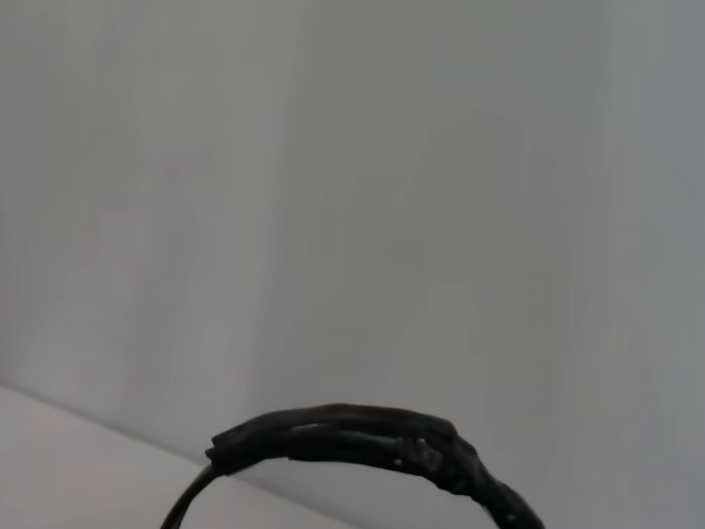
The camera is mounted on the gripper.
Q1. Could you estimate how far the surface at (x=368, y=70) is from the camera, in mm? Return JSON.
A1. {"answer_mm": 525}

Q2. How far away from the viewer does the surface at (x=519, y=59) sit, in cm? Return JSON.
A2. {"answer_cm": 45.9}

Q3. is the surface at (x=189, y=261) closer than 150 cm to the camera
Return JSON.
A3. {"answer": true}

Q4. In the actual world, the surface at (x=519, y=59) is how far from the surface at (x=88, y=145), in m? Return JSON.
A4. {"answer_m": 0.450}

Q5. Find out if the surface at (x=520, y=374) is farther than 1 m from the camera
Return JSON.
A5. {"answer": false}

